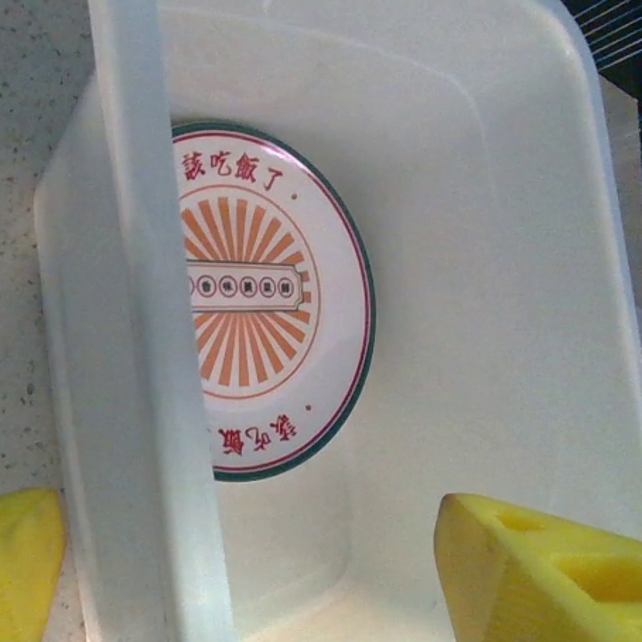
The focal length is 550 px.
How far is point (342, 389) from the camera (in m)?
0.313
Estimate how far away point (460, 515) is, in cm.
8.3
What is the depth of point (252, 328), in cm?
29.5
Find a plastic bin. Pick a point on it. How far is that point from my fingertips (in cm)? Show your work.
Where the fingertips would meet: pixel (247, 522), depth ≈ 9.3 cm
Plastic bin: pixel (443, 101), depth ≈ 27.1 cm
Ahead = object depth - fingertip depth = 27.1 - 9.3 = 17.8 cm
Right of the fingertips ≈ 9.9 cm
Down from the fingertips ≈ -14.3 cm
Total distance = √(ahead² + right² + down²) = √(17.8² + 9.9² + (-14.3)²) = 24.9 cm
